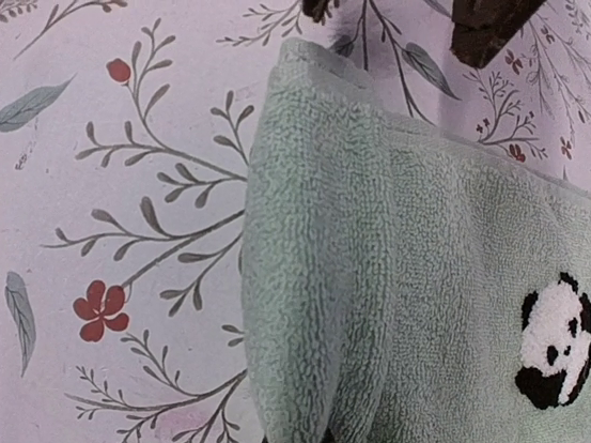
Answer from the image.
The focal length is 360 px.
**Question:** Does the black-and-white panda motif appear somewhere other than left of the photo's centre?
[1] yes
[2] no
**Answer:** 1

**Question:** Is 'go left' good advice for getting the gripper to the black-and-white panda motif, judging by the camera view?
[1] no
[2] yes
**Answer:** 1

